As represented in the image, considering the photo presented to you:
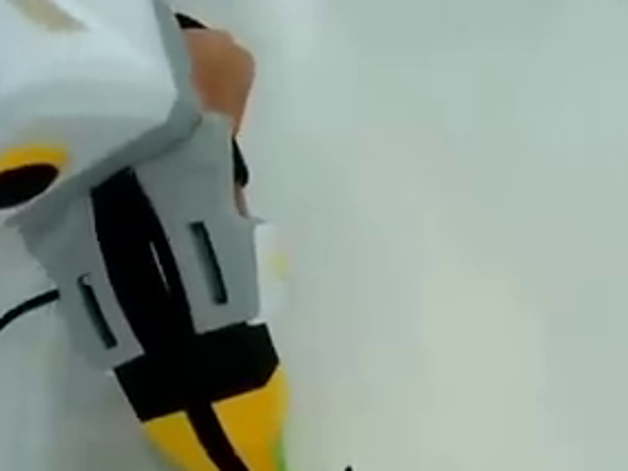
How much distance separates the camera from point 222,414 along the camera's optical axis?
13.9 centimetres

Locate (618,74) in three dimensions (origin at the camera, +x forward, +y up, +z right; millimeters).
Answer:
(378, 177, 297)

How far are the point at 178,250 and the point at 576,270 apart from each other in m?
0.19

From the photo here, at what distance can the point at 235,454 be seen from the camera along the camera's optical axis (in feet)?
0.47

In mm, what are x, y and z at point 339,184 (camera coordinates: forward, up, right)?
(291, 32, 16)

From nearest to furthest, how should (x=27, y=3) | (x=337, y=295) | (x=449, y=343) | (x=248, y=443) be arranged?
(x=27, y=3)
(x=248, y=443)
(x=449, y=343)
(x=337, y=295)

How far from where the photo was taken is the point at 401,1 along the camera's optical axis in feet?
1.97

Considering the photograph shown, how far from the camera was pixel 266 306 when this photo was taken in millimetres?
138

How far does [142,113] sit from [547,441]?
177 mm

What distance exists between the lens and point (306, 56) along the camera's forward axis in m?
0.47

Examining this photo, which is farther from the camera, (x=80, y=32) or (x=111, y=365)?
(x=111, y=365)

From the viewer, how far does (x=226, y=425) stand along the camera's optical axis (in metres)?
0.14

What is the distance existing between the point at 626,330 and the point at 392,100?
0.833ft

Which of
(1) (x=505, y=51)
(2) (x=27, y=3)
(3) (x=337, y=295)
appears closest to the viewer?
(2) (x=27, y=3)

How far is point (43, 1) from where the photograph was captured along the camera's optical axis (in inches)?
3.32

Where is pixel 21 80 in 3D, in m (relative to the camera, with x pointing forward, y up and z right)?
(0.076, 0.033, -0.058)

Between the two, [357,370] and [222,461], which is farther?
[357,370]

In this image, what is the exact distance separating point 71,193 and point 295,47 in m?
0.42

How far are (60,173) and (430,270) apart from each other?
17.7 centimetres

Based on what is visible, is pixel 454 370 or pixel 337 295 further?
pixel 337 295

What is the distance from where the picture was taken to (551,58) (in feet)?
1.34

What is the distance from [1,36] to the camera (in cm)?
7.6

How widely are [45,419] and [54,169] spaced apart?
16.7cm
